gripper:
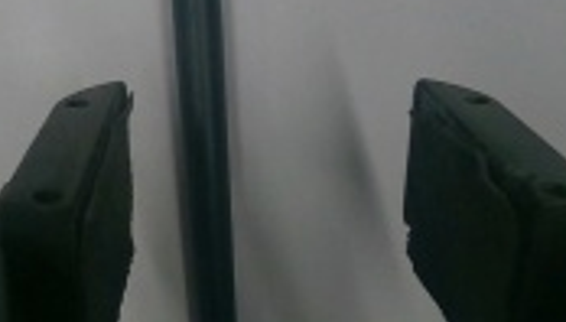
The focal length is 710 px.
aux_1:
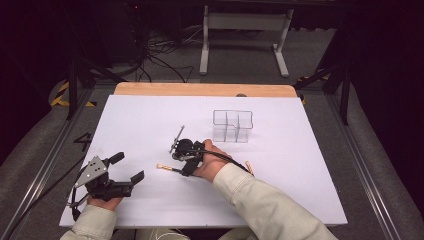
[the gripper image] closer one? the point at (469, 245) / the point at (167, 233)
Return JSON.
{"value": "point at (469, 245)"}

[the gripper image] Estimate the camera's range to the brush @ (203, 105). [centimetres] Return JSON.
{"value_cm": 11.8}

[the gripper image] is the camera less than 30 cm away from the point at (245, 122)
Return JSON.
{"value": true}

